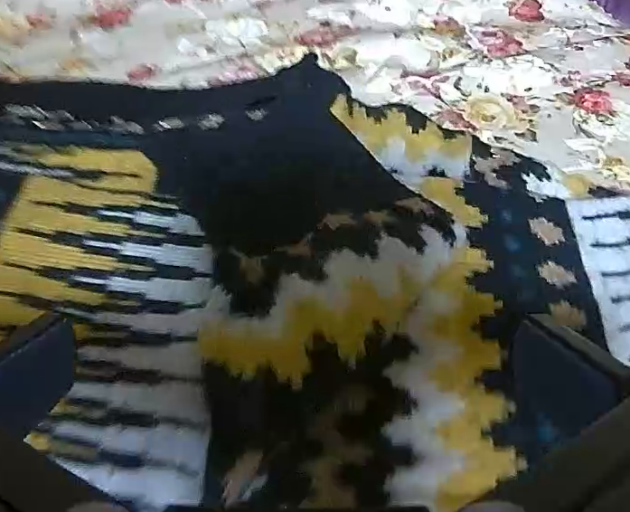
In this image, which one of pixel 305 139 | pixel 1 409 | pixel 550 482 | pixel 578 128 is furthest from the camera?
pixel 578 128

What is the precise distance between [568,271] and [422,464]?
82 mm

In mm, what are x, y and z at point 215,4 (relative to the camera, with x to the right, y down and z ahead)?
(-50, -126, 322)

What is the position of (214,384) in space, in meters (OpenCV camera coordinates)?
(-0.024, 0.031, 0.160)

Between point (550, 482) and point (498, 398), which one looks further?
point (498, 398)

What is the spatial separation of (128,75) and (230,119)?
65mm

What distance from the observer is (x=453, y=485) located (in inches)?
5.94

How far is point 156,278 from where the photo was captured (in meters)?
0.178

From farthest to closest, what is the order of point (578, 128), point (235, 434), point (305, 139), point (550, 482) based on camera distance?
point (578, 128) > point (305, 139) > point (235, 434) > point (550, 482)

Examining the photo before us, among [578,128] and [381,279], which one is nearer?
[381,279]

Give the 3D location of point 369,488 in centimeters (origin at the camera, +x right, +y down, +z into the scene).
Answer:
(1.2, 5.4, 14.8)

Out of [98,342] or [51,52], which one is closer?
[98,342]

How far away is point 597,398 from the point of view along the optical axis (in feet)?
0.320

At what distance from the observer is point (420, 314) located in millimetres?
183

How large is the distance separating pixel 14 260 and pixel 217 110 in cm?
10.1

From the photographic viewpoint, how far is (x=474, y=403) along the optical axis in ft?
0.547

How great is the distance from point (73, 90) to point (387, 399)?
0.575 feet

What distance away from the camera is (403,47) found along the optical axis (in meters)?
0.300

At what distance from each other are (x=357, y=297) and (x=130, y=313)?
2.35 inches

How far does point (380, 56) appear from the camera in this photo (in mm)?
295

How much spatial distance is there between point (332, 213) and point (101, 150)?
83 mm

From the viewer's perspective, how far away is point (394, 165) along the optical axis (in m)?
0.230

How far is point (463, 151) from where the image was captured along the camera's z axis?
240mm
